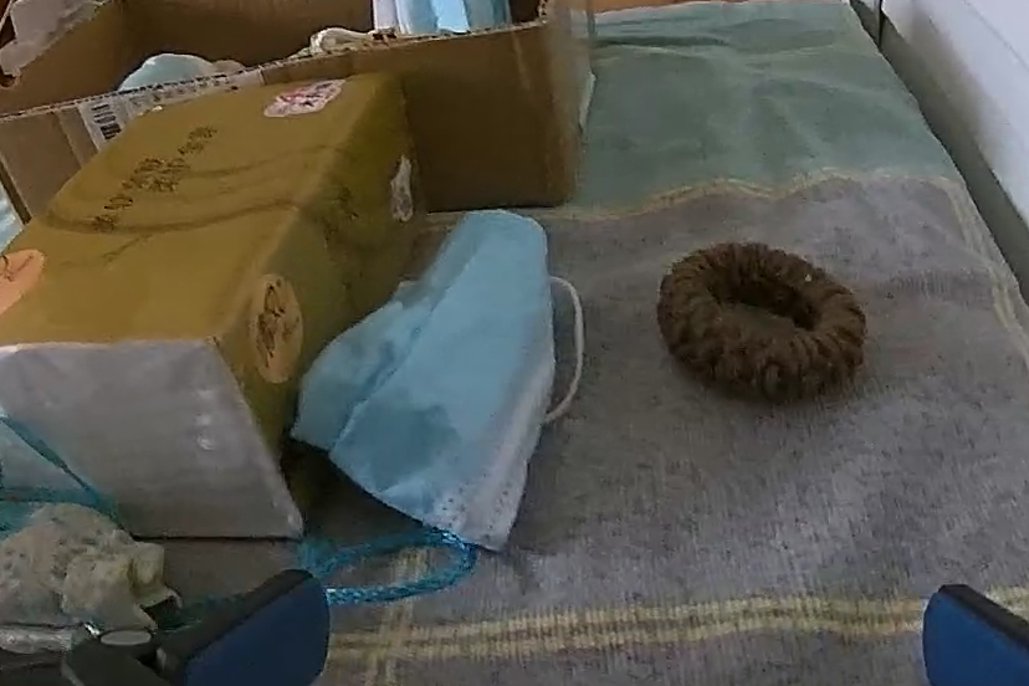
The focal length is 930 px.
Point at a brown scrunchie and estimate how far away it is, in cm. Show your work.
Pixel: (720, 301)
Edges: (660, 288), (863, 356)
Size in the image = √((863 - 660)² + (356 - 288)²) = 214 px
Actual size ≈ 4.8 cm
Distance = focal length · actual size / size in the image = 930 · 4.8 / 214 = 20.9 cm
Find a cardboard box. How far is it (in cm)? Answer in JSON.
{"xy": [498, 100], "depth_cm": 26.8}
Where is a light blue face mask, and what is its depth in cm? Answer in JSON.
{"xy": [429, 402], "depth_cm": 18.0}
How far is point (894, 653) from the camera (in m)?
0.158
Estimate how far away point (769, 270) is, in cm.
21.7
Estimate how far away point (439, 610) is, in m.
0.177
